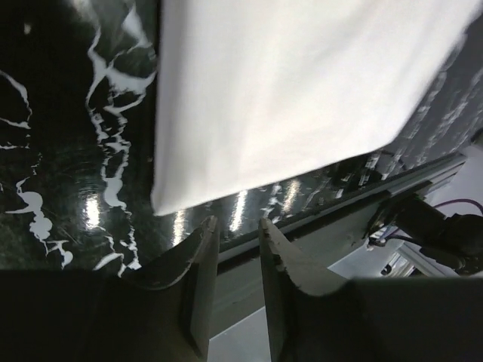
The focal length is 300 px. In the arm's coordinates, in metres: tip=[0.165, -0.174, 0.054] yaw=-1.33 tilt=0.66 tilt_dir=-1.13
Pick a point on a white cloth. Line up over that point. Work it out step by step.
White cloth: at (277, 90)
Going straight down, the gripper lands at: (202, 184)
Gap right in the picture ~ 0.046 m
Gap up in the picture ~ 0.047 m
Picture right, in the arm's axes = (cos(yaw), sin(yaw)) = (cos(-1.33), sin(-1.33)) = (0.238, -0.971)
Picture up, in the arm's axes = (-sin(yaw), cos(yaw)) = (0.971, 0.238)
Move = gap right * picture right + gap up * picture up = 0.046 * (0.238, -0.971) + 0.047 * (0.971, 0.238) = (0.057, -0.033) m
Goal = tip + move = (0.165, -0.174) + (0.057, -0.033) = (0.222, -0.207) m
Distance to move = sqrt(0.057**2 + (-0.033)**2) = 0.066 m
Lined up before the move (within 0.02 m)? 0.066 >= 0.02, so no
